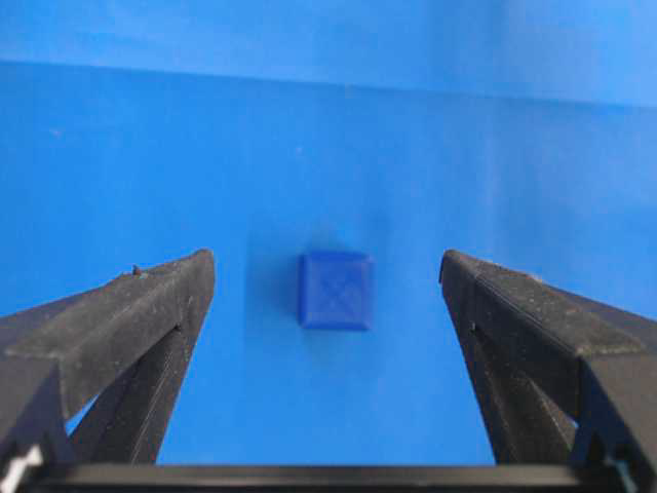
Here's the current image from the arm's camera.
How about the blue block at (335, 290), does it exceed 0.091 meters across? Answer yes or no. no
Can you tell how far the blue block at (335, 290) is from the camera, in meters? It's about 0.327 meters away.
